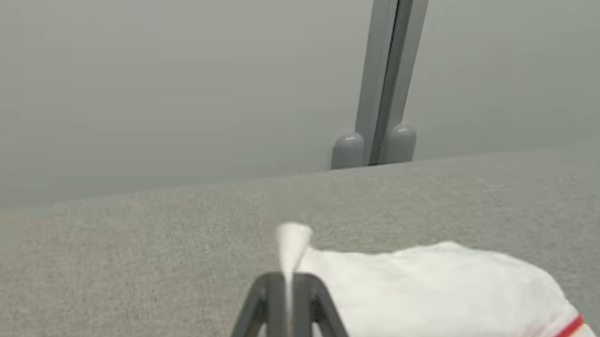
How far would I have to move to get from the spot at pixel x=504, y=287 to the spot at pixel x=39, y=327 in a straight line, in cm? Roughly 18.5 centimetres
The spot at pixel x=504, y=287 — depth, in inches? Roughly 6.6 inches
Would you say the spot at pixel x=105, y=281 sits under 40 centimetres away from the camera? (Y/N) Y
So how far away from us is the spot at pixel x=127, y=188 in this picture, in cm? Roughly 58.1 centimetres
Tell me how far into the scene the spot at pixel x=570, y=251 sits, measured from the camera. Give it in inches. Roughly 11.1 inches
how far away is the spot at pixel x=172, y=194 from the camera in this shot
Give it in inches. Roughly 12.4 inches
